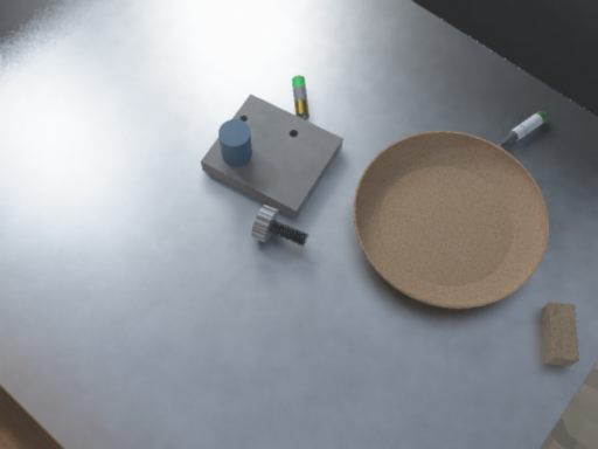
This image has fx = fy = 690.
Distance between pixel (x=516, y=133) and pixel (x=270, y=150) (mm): 366
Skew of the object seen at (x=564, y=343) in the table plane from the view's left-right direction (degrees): 85
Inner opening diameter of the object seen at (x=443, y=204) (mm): 261
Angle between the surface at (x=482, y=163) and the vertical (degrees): 63
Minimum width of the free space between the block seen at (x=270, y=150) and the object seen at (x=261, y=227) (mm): 12
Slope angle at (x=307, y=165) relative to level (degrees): 0
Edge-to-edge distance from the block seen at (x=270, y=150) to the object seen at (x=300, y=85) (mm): 5
